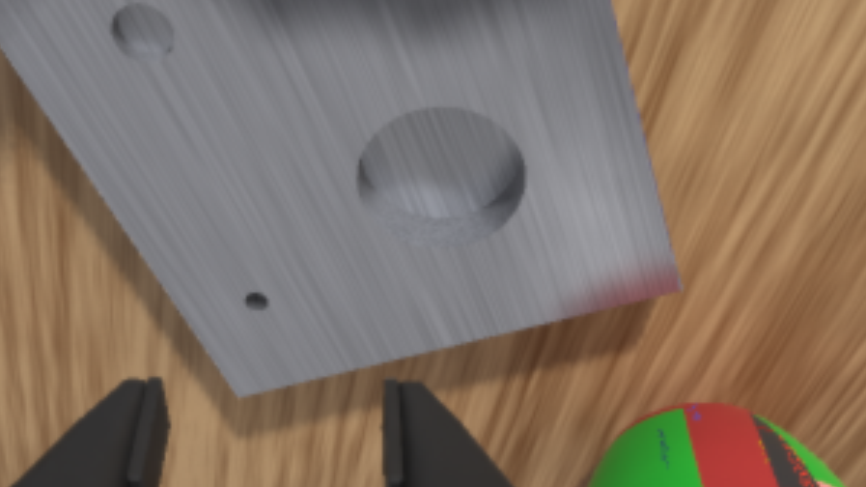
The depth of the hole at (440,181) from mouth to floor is 1.2 cm.
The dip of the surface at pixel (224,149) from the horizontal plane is 0 degrees.
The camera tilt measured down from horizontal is 53 degrees.
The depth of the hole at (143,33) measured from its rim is 0.4 cm.
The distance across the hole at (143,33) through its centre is 1.2 cm.
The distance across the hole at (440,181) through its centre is 3.5 cm.
